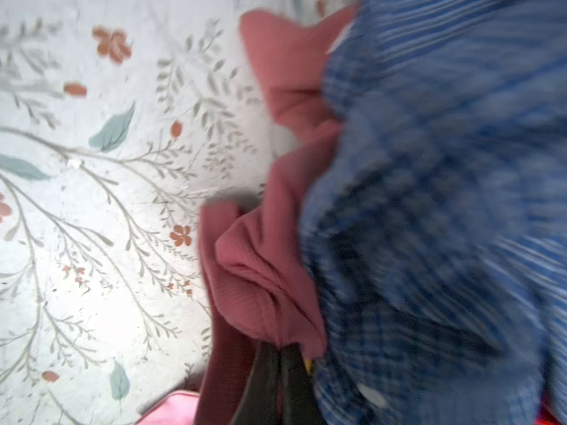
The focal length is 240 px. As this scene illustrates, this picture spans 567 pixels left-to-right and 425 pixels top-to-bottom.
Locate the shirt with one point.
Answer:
(467,184)

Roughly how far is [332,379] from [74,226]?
151mm

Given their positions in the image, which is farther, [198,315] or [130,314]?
[198,315]

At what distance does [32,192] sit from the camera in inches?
4.69

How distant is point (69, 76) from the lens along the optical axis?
0.387 feet

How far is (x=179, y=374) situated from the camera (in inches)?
6.70

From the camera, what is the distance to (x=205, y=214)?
0.154 meters

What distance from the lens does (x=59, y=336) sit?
13.4 centimetres

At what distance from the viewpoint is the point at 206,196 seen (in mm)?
157

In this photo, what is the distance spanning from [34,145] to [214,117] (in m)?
0.091

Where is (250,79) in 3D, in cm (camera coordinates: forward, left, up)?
(15.7, 2.2, 8.3)

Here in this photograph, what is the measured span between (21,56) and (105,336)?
0.474ft

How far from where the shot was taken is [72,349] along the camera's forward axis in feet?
0.453

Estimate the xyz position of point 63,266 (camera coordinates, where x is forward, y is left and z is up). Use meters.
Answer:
(0.130, 0.120, -0.027)

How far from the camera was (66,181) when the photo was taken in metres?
0.124

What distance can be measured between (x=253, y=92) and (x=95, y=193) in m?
0.110

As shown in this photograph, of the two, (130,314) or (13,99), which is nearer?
(13,99)

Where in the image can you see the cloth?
(265, 280)
